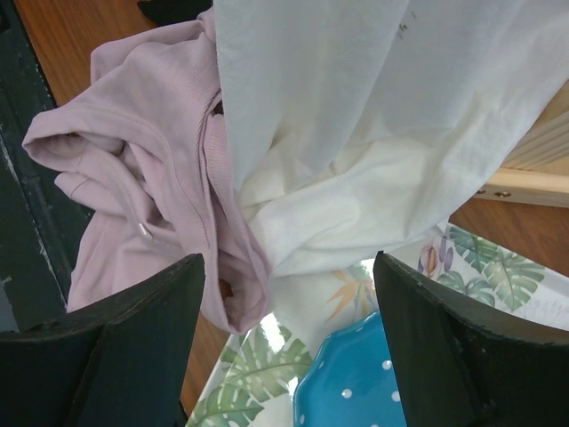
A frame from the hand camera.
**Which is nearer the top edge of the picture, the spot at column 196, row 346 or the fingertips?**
The fingertips.

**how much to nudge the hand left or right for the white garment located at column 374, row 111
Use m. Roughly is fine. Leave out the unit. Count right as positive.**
0.06

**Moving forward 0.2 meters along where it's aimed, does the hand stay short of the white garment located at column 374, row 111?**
No.

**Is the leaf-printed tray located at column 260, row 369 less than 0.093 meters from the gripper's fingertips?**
No.

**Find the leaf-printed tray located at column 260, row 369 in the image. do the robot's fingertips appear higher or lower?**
Higher.

